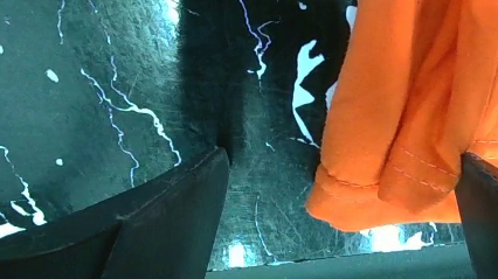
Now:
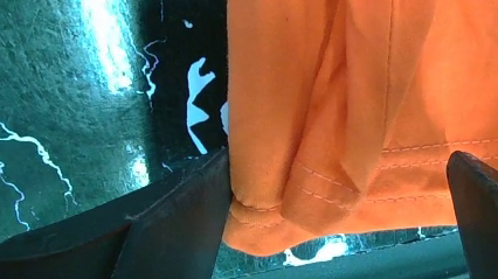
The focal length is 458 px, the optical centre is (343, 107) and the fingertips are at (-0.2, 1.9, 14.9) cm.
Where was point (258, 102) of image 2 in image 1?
[374, 80]
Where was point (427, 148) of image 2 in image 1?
out of view
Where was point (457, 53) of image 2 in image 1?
out of view
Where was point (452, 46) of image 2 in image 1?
out of view
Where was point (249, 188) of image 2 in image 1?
[347, 163]
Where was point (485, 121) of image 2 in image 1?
out of view
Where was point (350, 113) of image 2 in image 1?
[452, 100]
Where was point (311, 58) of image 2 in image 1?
[422, 42]
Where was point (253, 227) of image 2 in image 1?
[345, 202]
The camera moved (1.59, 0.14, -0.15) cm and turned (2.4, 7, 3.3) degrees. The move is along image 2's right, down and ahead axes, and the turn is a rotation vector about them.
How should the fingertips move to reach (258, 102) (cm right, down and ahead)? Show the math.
Same point in image 1: (374, 80)
Lens distortion: small
With the camera's turn undone = (374, 80) rotated by (-2.4, -7, -3.3) degrees = (317, 99)
Disparity in x = 317 - 258 = 59 px
Pixels from centre = 317 - 343 = -26 px
Depth = (focal length × move right - pixels from centre × move ahead) / disparity = (458 × 1.59 - (-26) × (-0.15)) / 59 = (728.22 - 3.9) / 59 = 724.32 / 59 = 12.3 cm
Right of the camera = (x - centre x) × depth / focal length = (258 - 343) × 12.3 / 458 = -2.3 cm
Down from the camera = (y - centre y) × depth / focal length = (102 - 107) × 12.3 / 458 = -0.1 cm
From the fingertips = (right, down, depth) - fingertips = (-2.3, -0.1, 12.3) - (-0.2, 1.9, 14.9) = (-2.1, -2.0, -2.6) cm
Would closing now pinch that exact spot? no
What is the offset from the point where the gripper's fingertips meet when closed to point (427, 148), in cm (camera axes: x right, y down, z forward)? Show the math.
Same point in image 1: out of view, so can't triangulate
Depth ≈ 15.5 cm
Right of the camera = (x - centre x) × depth / focal length = (427 - 343) × 15.5 / 458 = 2.8 cm
Down from the camera = (y - centre y) × depth / focal length = (148 - 107) × 15.5 / 458 = 1.4 cm
From the fingertips = (right, down, depth) - fingertips = (2.8, 1.4, 15.5) - (-0.2, 1.9, 14.9) = (3.0, -0.5, 0.6) cm
Would closing now pinch that exact spot? maybe
